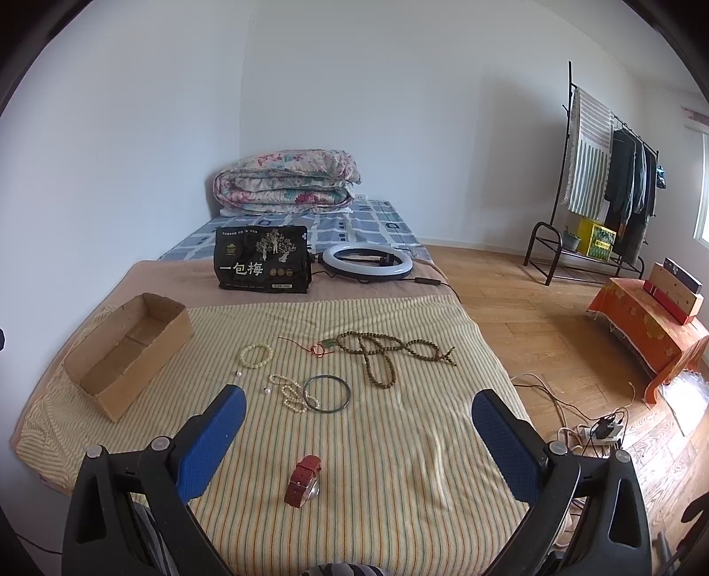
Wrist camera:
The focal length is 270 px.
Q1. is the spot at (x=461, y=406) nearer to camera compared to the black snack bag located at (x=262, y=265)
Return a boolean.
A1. true

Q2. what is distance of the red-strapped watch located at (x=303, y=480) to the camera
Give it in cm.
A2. 22.9 cm

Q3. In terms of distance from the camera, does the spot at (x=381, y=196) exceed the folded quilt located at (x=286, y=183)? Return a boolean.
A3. true

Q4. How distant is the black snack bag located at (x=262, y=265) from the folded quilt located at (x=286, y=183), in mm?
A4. 814 mm

